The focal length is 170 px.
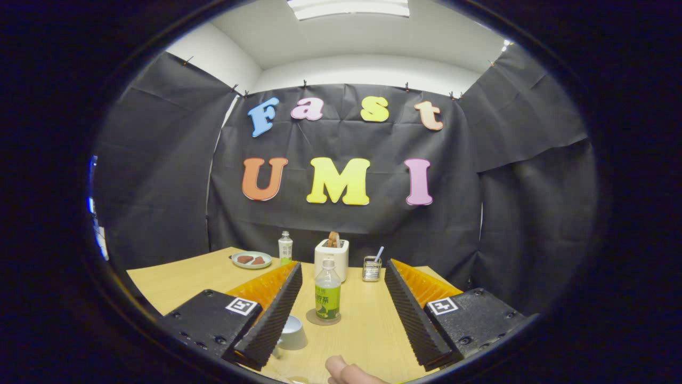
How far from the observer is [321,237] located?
86.2cm

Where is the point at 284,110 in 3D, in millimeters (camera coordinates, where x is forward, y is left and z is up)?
(1026, 441, 700)

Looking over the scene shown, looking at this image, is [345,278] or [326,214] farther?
[326,214]

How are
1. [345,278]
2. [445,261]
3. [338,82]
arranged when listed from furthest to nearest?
[338,82]
[445,261]
[345,278]

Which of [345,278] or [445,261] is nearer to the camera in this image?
[345,278]

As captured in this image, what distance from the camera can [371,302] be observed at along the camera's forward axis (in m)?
0.43

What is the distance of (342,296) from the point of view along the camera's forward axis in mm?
477

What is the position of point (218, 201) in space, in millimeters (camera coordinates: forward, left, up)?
(899, 836, -47)

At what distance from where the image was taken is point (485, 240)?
28.16 inches

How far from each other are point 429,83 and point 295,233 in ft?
5.46

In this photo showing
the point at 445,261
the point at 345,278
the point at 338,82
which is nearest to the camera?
the point at 345,278

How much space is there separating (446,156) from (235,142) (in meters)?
1.41

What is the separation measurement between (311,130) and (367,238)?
79.7 centimetres

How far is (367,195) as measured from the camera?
900mm

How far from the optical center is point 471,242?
30.80 inches

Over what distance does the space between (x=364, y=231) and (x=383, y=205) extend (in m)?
0.19

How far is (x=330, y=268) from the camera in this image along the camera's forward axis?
342mm

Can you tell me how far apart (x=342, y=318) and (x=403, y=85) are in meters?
1.61

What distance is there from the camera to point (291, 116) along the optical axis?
1010 millimetres

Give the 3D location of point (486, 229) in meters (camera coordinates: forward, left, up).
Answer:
(0.726, -0.821, -0.224)

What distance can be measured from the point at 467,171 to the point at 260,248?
4.383 feet

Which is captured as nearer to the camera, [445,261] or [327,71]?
[445,261]

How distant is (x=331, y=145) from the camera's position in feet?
3.17
